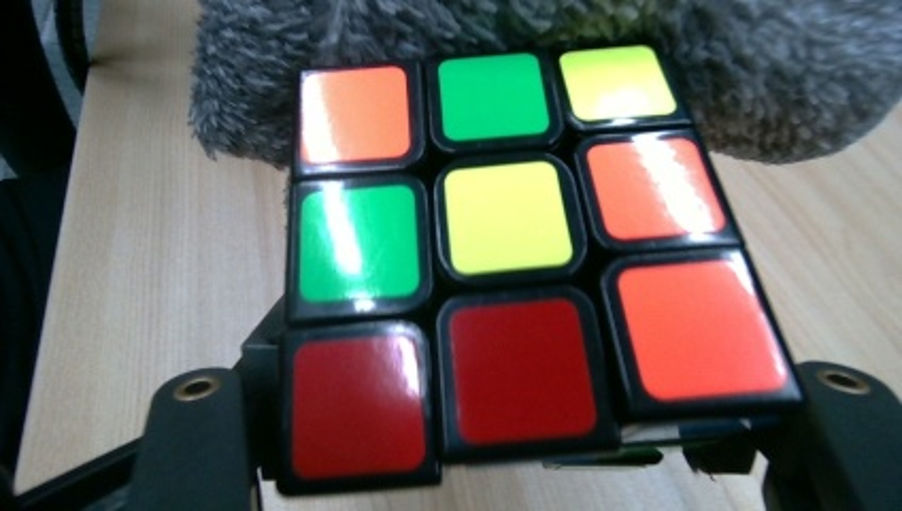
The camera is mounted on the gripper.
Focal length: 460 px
need distance the grey fluffy cloth located at 788,64 to the colour cube located at 530,318
=> ~74 millimetres
How wide does the colour cube located at 530,318 measure?
=> ~67 millimetres
